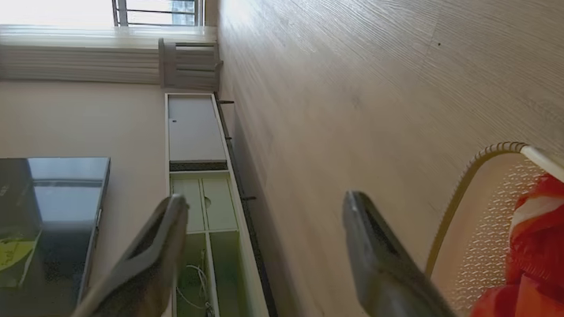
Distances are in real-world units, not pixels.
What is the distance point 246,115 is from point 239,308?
123.0 centimetres

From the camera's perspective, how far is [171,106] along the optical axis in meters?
2.629

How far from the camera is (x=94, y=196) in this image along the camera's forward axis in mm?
2204

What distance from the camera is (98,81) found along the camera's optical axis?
3.694 m

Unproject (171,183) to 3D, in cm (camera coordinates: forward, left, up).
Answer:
(201.4, 57.7, -13.0)

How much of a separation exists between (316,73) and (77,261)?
1442mm

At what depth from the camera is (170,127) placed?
238.0 cm

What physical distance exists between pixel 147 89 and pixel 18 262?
7.214 feet

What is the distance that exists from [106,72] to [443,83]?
11.927 feet

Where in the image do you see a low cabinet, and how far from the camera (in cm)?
(200, 173), 207.4 cm

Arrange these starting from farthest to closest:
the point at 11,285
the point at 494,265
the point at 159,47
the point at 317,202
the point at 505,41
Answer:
the point at 159,47
the point at 11,285
the point at 317,202
the point at 505,41
the point at 494,265

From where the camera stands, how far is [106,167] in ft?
8.033

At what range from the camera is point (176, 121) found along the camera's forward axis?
2460mm

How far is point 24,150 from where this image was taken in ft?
8.887

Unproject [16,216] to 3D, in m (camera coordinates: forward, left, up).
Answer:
(2.020, 1.427, -0.315)

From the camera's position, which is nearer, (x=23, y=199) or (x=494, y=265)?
(x=494, y=265)

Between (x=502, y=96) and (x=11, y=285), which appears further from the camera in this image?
(x=11, y=285)

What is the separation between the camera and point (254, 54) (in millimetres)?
2206
